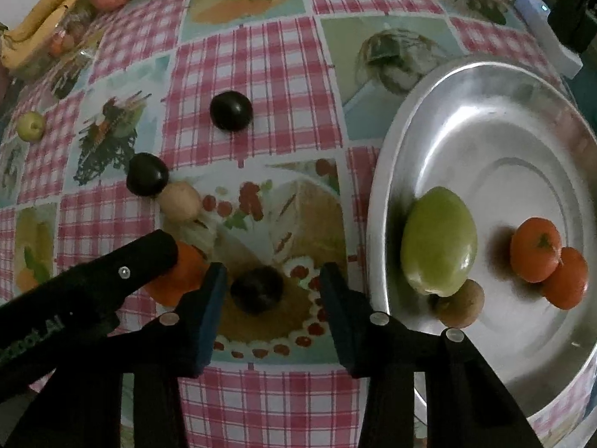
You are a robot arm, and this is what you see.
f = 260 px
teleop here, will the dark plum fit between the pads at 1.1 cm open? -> No.
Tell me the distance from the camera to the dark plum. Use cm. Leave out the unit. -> 11.8
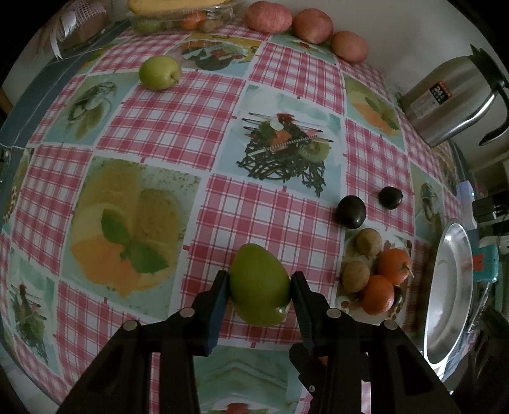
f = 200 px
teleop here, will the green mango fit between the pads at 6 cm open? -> Yes.
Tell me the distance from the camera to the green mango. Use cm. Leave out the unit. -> 10.6
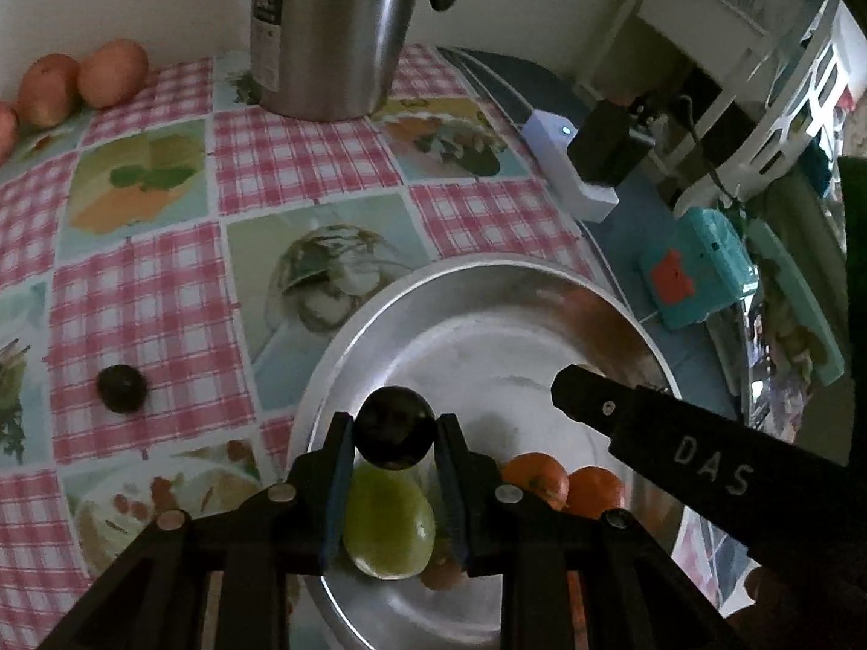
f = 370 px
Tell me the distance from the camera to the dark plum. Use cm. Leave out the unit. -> 11.4
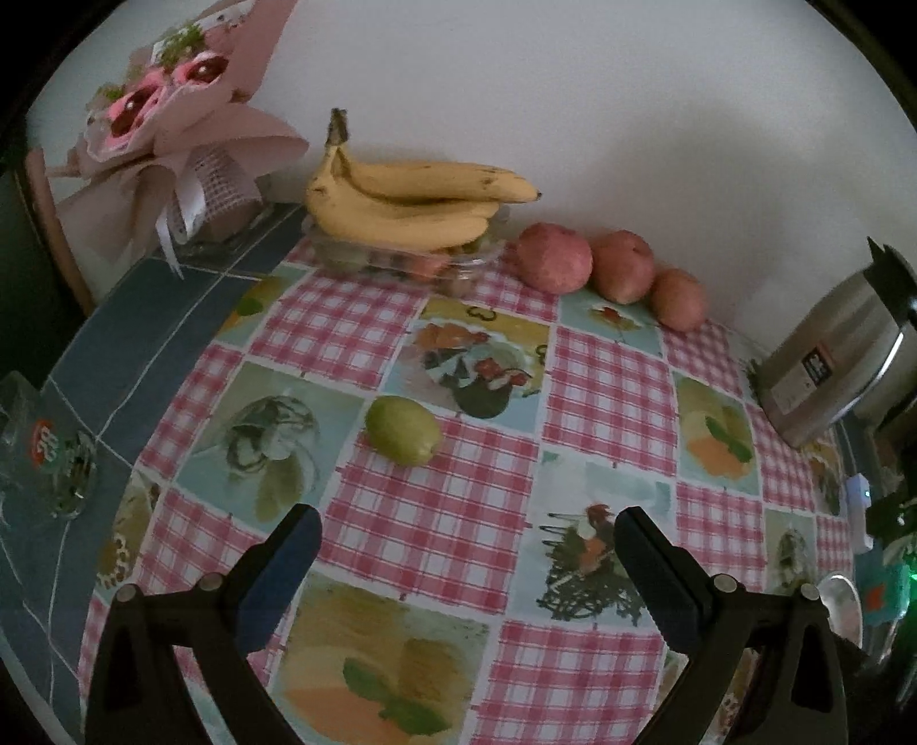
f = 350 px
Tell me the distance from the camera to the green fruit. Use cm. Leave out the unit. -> 20.1
